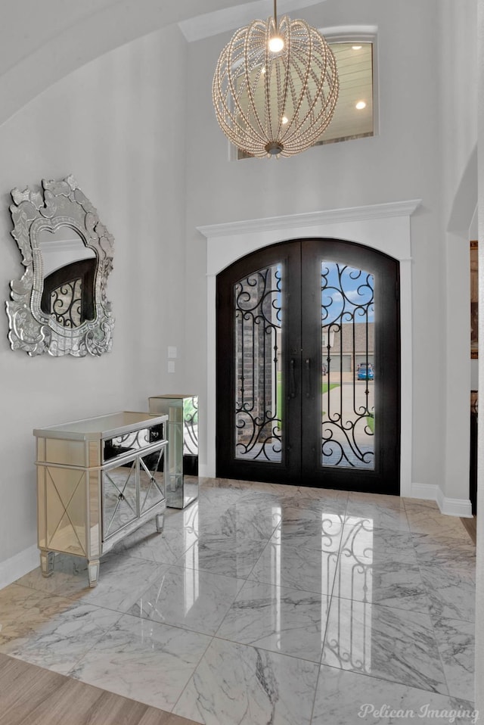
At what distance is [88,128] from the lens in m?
2.71

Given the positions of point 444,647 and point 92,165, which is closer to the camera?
point 444,647

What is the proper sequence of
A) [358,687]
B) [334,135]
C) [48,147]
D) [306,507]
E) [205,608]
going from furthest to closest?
1. [334,135]
2. [306,507]
3. [48,147]
4. [205,608]
5. [358,687]

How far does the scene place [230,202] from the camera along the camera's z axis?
3967 mm

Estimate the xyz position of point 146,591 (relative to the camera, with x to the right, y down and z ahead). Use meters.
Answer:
(-0.48, 1.16, 2.03)

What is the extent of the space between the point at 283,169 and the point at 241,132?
4.68 feet

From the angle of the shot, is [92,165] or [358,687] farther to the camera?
[92,165]

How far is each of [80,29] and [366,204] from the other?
8.90 feet

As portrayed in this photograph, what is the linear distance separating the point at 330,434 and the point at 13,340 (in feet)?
8.72

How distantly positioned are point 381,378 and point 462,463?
0.91 m

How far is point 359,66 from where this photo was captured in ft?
12.2

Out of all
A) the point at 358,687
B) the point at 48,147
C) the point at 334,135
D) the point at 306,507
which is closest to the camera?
the point at 358,687

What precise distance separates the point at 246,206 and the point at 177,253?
813mm

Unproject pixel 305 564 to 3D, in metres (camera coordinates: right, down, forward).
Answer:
(0.37, 1.16, 2.30)

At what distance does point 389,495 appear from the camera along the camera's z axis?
11.4 ft

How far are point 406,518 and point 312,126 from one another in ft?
9.05

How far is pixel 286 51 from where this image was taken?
7.00 ft

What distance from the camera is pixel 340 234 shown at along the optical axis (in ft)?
11.8

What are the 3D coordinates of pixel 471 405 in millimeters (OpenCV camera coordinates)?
(1922, 358, 3354)

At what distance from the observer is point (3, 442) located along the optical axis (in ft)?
6.93

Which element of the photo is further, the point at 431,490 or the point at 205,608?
the point at 431,490

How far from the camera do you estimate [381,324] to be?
3.54m

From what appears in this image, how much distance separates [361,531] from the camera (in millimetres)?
2744
